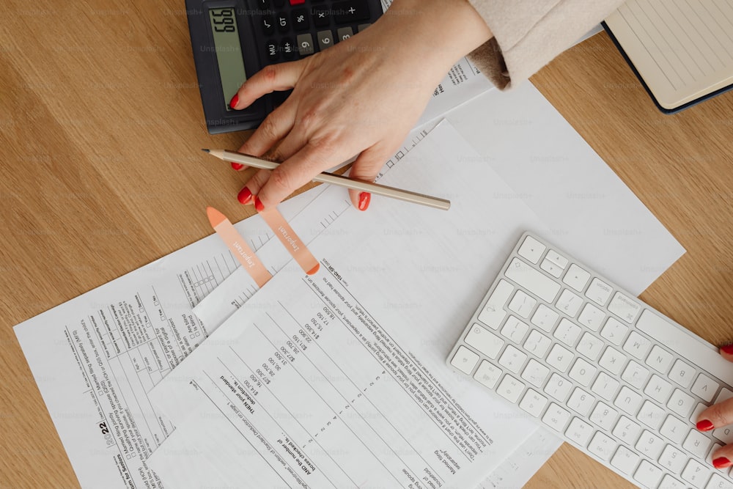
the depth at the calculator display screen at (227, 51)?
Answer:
Looking through the camera, the calculator display screen at (227, 51) is about 51.9 centimetres away.
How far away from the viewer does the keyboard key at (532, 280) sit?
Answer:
The distance from the camera to the keyboard key at (532, 280) is 52.7 centimetres.
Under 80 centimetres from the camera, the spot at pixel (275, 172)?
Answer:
yes
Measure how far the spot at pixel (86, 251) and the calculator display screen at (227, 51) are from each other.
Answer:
The straight-line distance between the spot at pixel (86, 251) and the calculator display screen at (227, 51) is 17.8 centimetres.
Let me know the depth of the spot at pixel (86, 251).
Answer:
The estimated depth of the spot at pixel (86, 251) from the camera is 52.2 centimetres.
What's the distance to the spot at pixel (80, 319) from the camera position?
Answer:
From where the picture was taken, the spot at pixel (80, 319) is about 52.2 centimetres away.
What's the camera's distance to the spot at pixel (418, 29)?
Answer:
The camera is separated from the spot at pixel (418, 29) by 48.9 centimetres.
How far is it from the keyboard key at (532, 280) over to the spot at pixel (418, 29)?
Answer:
The spot at pixel (418, 29) lies at a distance from the keyboard key at (532, 280) of about 19.8 centimetres.
